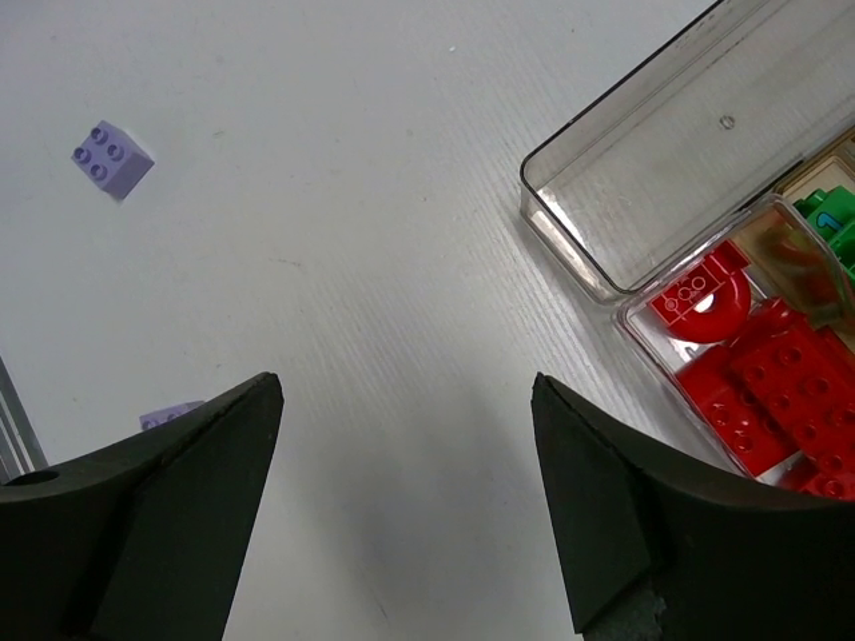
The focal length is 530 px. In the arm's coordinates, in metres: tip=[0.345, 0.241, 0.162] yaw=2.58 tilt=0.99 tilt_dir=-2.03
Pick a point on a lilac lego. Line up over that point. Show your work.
Lilac lego: pixel (108, 156)
Where the gripper would land: (454, 382)
Error right in the image ≈ -0.207 m
Error up in the image ≈ 0.132 m
Image right, in the arm's axes = (cos(yaw), sin(yaw)) = (cos(2.58), sin(2.58)) = (-0.846, 0.533)
Image up, in the arm's axes = (-sin(yaw), cos(yaw)) = (-0.533, -0.846)
Move = error right × image right + error up × image up = -0.207 × (-0.846, 0.533) + 0.132 × (-0.533, -0.846) = (0.105, -0.222) m
Target = tip + move = (0.345, 0.241) + (0.105, -0.222) = (0.450, 0.019) m
Length of the move = √(0.105² + (-0.222)²) = 0.246 m
Lined up already (within 0.02 m)? 0.246 ≥ 0.02, so no
